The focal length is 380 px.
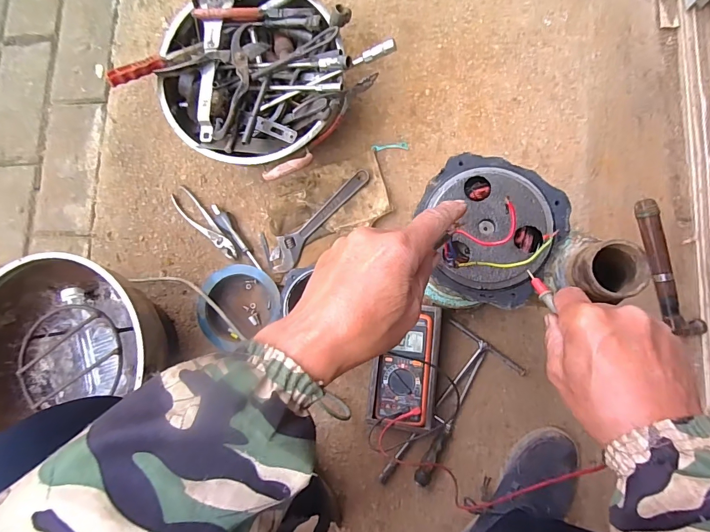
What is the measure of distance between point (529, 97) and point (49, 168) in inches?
39.75

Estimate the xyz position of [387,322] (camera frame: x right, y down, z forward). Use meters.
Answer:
(0.020, 0.036, 0.242)

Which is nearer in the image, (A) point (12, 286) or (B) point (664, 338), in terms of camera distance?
(B) point (664, 338)

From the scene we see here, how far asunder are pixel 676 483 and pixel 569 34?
31.57 inches

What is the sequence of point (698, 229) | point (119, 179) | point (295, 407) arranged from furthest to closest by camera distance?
point (119, 179), point (698, 229), point (295, 407)

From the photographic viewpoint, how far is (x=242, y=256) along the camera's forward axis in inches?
29.41

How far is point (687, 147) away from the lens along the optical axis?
0.753m

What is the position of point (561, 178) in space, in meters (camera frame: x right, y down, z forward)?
(0.376, -0.159, 0.693)

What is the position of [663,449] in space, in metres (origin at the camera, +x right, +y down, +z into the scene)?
(0.175, 0.104, 0.216)

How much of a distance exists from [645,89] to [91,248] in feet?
3.840

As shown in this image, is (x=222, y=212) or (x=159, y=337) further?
(x=222, y=212)

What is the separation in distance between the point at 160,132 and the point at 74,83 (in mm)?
252

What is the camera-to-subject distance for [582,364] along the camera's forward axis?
255 mm

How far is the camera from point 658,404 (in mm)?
230

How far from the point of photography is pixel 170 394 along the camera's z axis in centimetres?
21.6

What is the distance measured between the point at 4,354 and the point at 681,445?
0.923m

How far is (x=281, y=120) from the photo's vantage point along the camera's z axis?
666 millimetres

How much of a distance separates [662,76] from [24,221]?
1.378m

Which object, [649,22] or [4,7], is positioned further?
[4,7]

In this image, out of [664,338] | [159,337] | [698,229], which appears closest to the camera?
[664,338]

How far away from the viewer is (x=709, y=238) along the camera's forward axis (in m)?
0.714

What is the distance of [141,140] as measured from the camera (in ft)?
2.695

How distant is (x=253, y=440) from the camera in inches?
7.67
